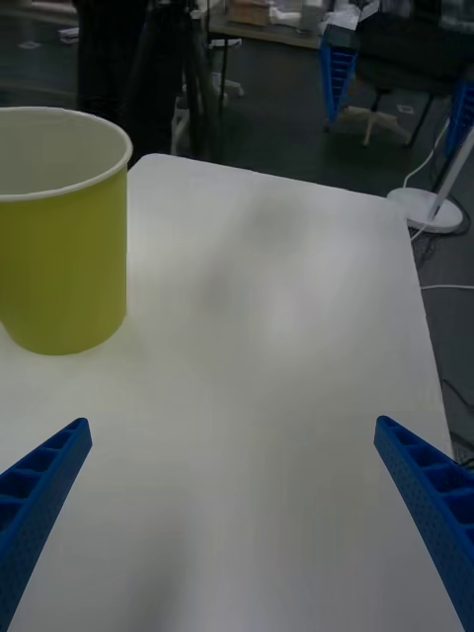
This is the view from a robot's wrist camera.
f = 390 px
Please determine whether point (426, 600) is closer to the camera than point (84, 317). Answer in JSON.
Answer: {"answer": true}
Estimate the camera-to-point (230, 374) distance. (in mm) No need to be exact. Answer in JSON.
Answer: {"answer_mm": 490}
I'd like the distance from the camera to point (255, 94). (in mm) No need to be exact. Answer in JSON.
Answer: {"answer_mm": 3739}
